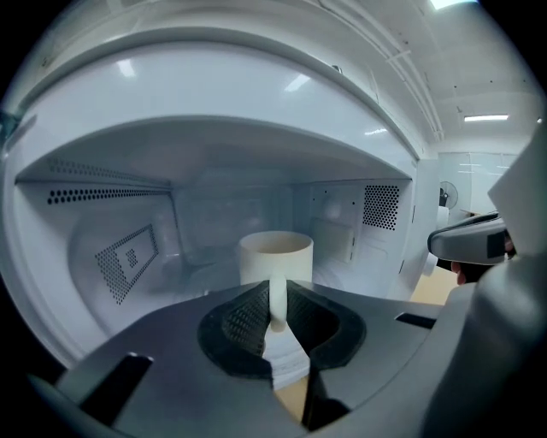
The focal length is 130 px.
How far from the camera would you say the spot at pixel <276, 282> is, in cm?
9.9cm

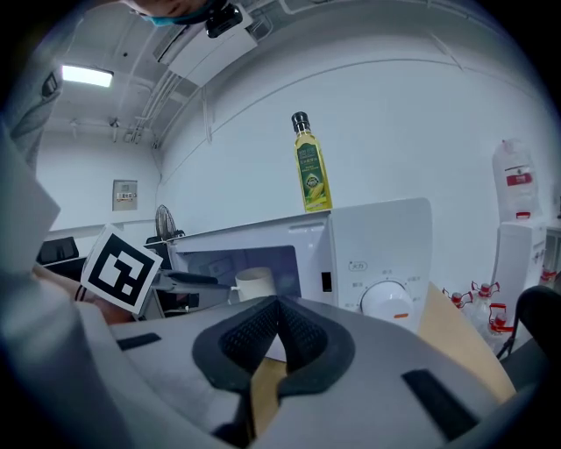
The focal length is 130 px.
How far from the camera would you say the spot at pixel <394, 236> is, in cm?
7.7cm

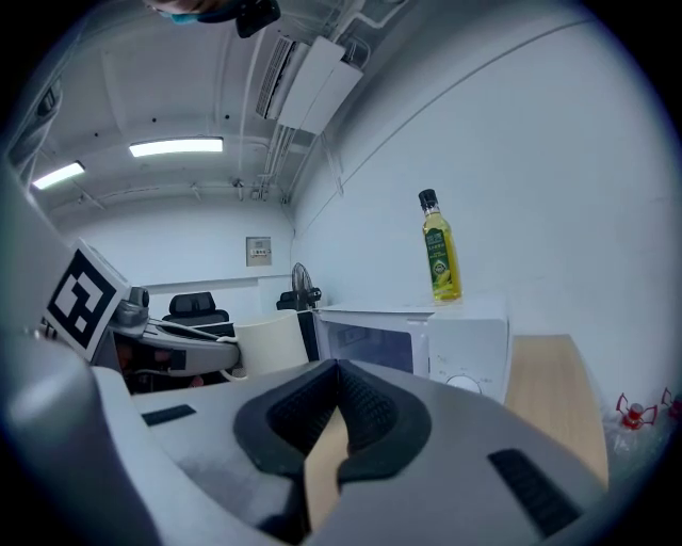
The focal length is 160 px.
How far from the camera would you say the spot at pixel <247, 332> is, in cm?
14.9cm

